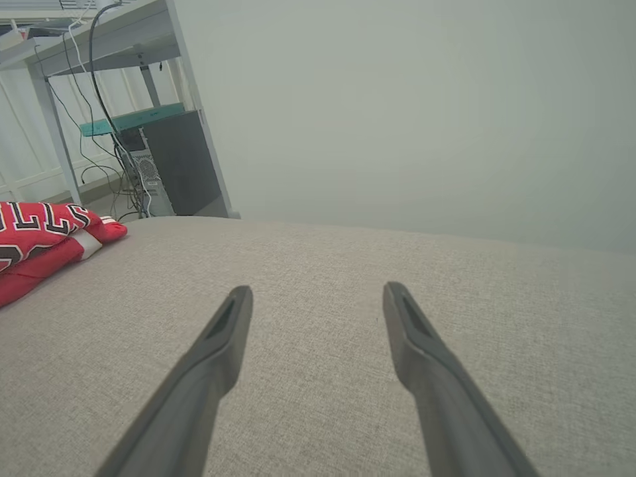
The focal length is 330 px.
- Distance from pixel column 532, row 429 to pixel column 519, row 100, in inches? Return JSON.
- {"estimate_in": 20.9}
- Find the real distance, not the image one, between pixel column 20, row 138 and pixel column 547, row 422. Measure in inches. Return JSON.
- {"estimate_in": 116.2}
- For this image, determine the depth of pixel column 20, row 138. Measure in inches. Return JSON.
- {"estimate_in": 83.3}
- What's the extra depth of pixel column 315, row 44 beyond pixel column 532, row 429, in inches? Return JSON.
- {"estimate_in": 19.3}
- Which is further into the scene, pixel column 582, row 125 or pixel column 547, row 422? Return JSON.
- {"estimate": "pixel column 582, row 125"}
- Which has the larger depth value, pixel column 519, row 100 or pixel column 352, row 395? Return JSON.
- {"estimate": "pixel column 519, row 100"}
